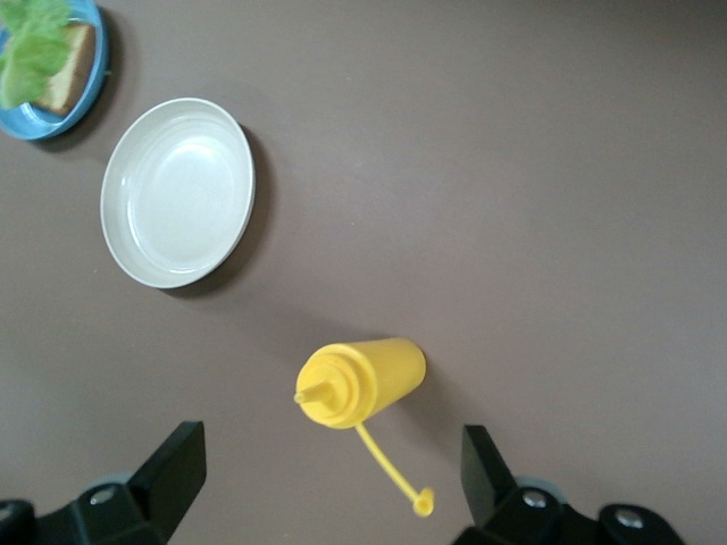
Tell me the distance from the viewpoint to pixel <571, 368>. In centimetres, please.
33.0 centimetres.
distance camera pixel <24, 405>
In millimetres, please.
534 millimetres.
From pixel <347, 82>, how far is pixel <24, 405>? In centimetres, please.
54.1 centimetres.
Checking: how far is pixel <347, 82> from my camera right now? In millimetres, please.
418 millimetres.
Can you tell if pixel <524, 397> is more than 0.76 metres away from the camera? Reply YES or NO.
NO.
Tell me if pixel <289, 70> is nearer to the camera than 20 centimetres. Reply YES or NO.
NO.
